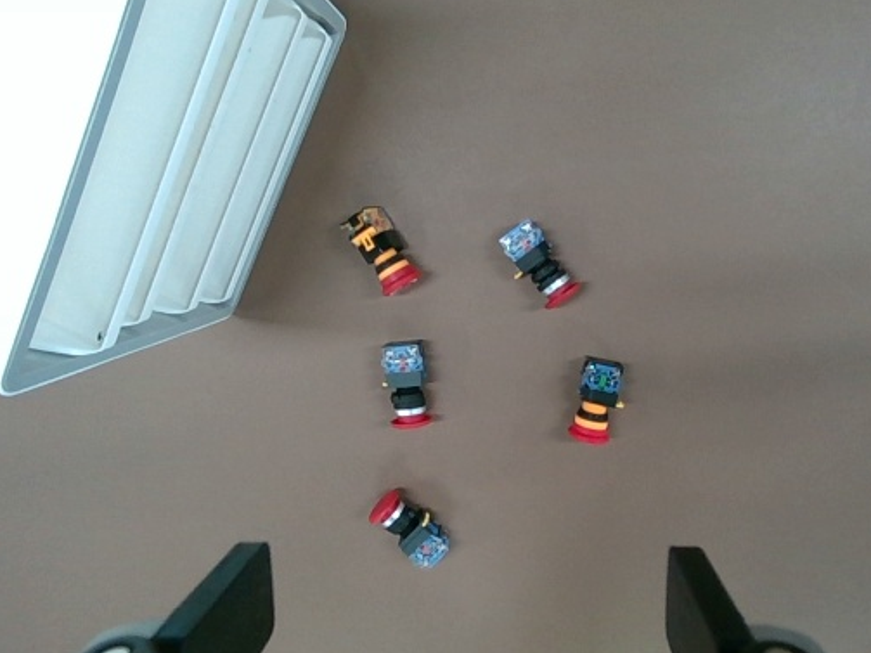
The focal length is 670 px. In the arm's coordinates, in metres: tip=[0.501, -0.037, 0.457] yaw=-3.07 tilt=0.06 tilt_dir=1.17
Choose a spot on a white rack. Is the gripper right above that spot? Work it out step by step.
White rack: pixel (222, 51)
Spot straight below the gripper: (513, 328)
Offset right in the picture ≈ -0.168 m
Offset up in the picture ≈ 0.201 m
Picture right, in the arm's axes = (cos(yaw), sin(yaw)) = (cos(-3.07), sin(-3.07)) = (-0.997, -0.072)
Picture up, in the arm's axes = (-sin(yaw), cos(yaw)) = (0.072, -0.997)
Move = offset right · picture right + offset up · picture up = -0.168 · (-0.997, -0.072) + 0.201 · (0.072, -0.997) = (0.182, -0.188) m
New position = tip + move = (0.501, -0.037) + (0.182, -0.188) = (0.683, -0.225) m
Length of the move = √(0.182² + (-0.188)²) = 0.262 m
Lined up (within 0.02 m)? 0.262 ≥ 0.02, so no
